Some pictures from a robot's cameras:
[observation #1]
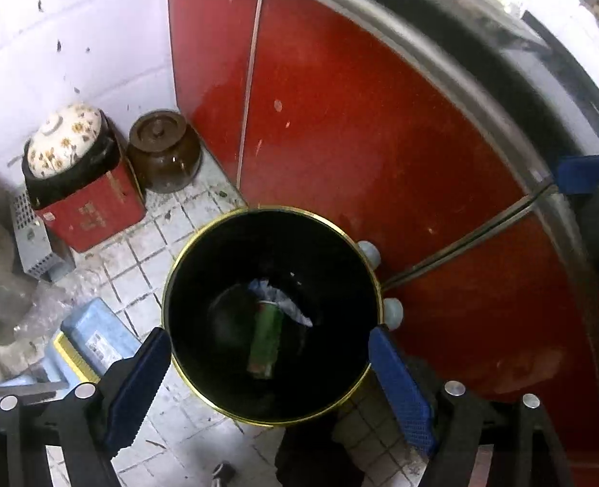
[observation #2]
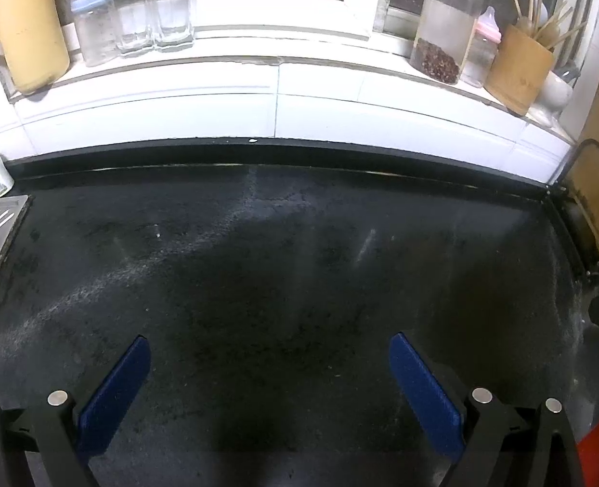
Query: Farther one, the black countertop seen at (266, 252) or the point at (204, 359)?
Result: the black countertop seen at (266, 252)
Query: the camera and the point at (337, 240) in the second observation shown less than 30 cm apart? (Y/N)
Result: N
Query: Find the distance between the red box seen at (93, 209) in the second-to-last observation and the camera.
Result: 59.7 cm
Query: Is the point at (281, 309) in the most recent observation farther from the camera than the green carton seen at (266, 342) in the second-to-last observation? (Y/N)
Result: N
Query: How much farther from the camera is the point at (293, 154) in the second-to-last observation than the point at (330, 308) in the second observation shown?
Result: 13.0 cm
